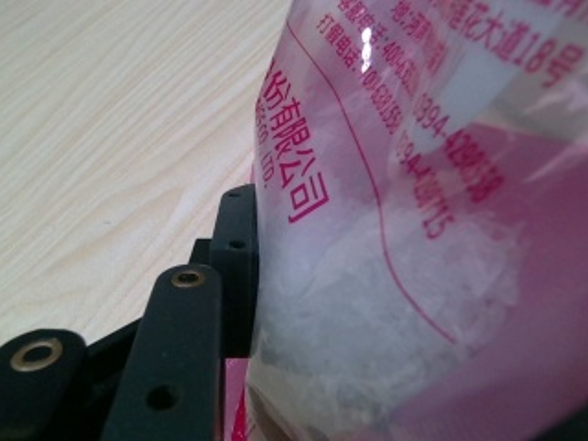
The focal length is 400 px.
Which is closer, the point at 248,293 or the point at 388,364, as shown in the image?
the point at 388,364

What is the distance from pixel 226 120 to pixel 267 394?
5.63 inches

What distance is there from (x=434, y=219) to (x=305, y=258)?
0.026 m

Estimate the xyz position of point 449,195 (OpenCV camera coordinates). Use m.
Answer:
(0.024, -0.004, 0.064)

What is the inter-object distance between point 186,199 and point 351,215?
110 mm

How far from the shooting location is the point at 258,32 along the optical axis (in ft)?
0.736

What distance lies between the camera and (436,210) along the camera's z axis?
0.065 metres

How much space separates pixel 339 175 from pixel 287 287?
0.026 meters

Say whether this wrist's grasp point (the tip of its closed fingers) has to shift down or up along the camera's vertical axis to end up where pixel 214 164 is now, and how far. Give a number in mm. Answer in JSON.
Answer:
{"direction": "up", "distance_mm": 33}

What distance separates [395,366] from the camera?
0.204ft

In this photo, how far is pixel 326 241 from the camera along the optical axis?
78mm

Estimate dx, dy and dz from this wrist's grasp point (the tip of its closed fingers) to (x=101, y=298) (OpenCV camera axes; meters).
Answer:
(-0.079, 0.023, 0.039)

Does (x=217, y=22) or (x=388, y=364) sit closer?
(x=388, y=364)

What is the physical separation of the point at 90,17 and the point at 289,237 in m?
0.285

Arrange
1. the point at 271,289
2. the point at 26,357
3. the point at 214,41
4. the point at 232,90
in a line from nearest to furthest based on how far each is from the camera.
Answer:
1. the point at 26,357
2. the point at 271,289
3. the point at 232,90
4. the point at 214,41

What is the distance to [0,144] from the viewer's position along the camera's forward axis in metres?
0.220

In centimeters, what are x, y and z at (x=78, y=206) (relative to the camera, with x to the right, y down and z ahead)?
(-10.2, -0.7, 18.2)

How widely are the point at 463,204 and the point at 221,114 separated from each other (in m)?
0.154

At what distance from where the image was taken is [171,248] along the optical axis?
159mm

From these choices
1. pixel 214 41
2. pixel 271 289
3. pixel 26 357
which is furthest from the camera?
pixel 214 41

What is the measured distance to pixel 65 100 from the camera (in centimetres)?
22.9

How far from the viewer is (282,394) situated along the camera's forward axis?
0.244ft

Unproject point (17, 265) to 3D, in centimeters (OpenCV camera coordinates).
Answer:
(-12.4, 2.0, 17.0)

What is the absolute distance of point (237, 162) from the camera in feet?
0.576

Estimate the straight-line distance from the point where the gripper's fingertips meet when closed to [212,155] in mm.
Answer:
87

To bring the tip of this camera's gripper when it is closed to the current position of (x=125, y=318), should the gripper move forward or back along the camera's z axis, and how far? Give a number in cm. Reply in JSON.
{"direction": "forward", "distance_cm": 3.2}
